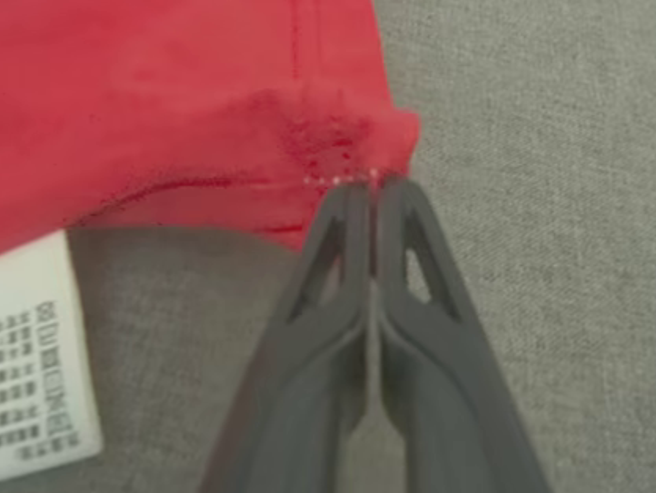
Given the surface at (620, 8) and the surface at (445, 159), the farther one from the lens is the surface at (620, 8).
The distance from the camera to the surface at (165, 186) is 137mm.
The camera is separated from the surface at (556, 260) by 156mm.
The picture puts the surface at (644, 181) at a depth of 173mm.
